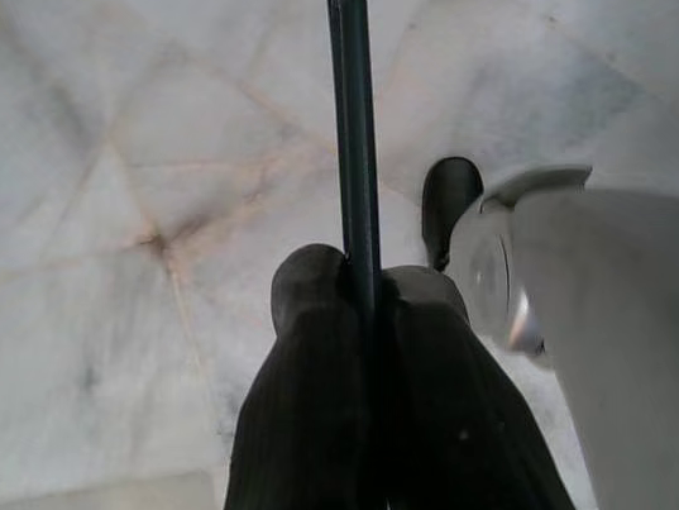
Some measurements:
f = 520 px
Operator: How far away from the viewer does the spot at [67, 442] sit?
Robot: Its depth is about 70.2 cm.
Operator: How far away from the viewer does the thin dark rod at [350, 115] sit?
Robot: Its depth is about 8.4 cm.
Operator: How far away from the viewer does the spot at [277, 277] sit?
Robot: Its depth is about 9.9 cm.
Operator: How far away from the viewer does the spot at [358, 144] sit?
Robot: Its depth is about 8.4 cm.
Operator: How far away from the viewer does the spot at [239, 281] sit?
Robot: Its depth is about 64.6 cm.
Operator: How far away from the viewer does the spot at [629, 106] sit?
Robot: Its depth is about 58.8 cm.
